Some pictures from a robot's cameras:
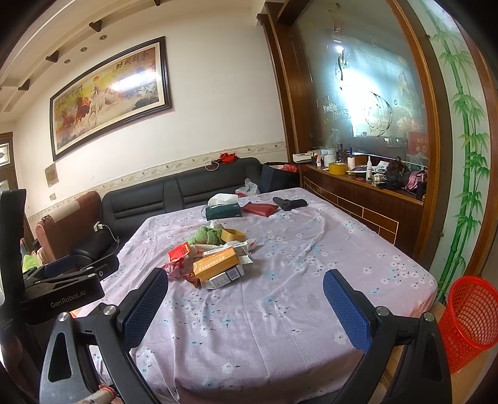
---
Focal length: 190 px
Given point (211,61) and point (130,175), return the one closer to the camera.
point (211,61)
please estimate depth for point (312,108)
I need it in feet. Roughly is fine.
4
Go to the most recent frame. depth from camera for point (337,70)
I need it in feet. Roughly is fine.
3
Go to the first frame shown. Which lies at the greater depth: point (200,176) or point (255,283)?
point (200,176)
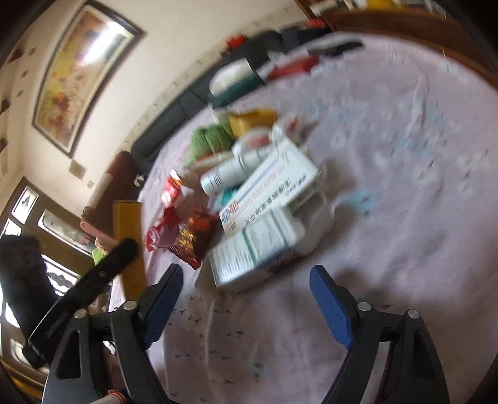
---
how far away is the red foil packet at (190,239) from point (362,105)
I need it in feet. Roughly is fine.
1
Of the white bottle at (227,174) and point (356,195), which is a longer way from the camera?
white bottle at (227,174)
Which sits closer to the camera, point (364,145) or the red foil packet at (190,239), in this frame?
point (364,145)
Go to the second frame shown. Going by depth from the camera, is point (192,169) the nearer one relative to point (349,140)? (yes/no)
no
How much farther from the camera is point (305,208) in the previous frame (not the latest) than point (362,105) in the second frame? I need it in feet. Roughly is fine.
2
